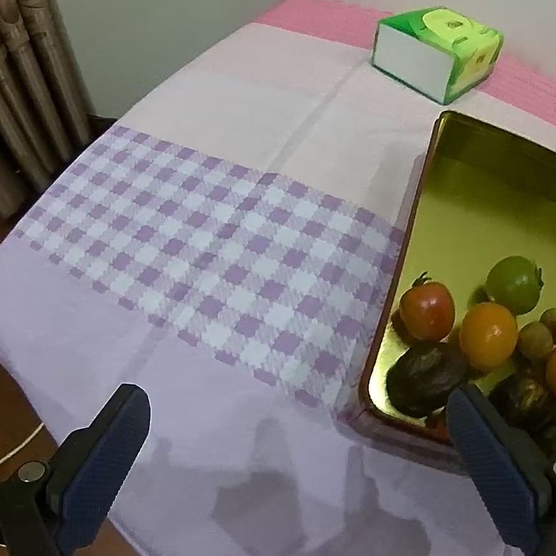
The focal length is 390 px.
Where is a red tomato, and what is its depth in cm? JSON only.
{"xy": [426, 309], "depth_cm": 20.6}
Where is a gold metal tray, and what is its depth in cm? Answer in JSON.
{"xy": [497, 195], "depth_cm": 28.5}
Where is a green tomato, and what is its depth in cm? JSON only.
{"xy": [515, 278], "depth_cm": 21.4}
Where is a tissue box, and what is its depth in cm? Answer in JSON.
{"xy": [433, 50], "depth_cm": 31.3}
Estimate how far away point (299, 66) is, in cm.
37.2
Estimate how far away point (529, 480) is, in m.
0.063
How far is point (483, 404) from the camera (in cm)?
9.4
